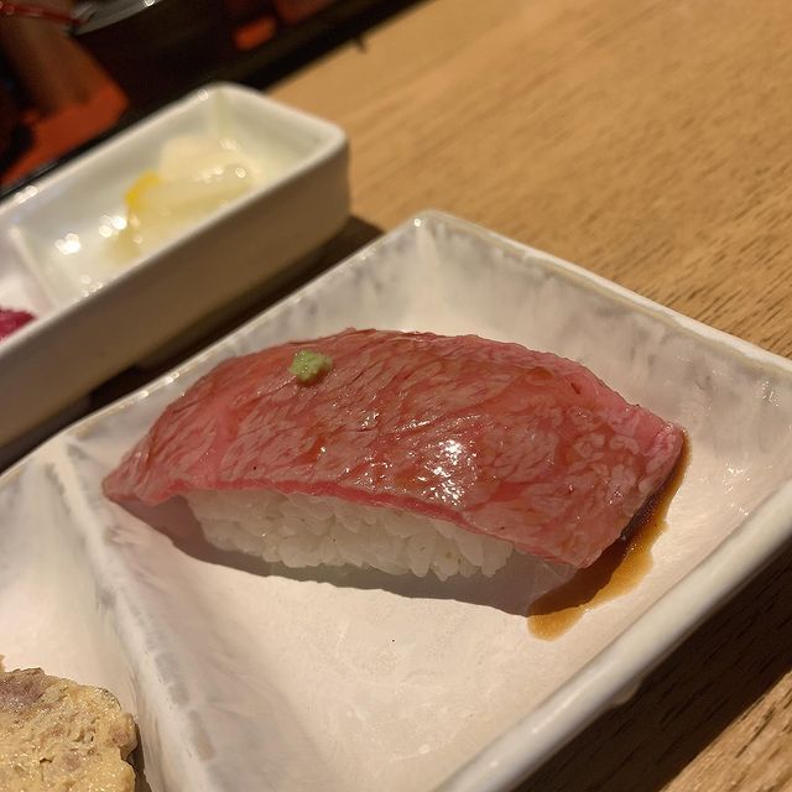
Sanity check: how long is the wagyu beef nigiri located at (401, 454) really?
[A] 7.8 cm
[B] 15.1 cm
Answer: A
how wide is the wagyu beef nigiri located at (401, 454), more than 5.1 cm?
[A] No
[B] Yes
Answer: A
